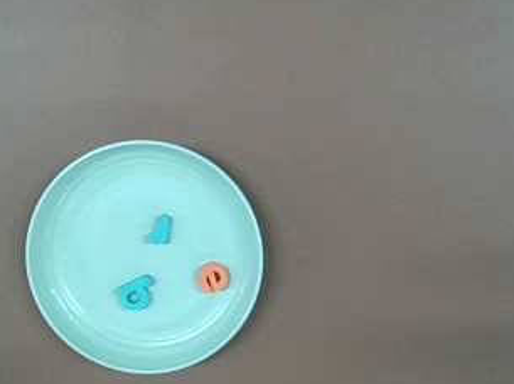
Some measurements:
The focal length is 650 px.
Can you tell whether the green plate is broader than 10 inches? No.
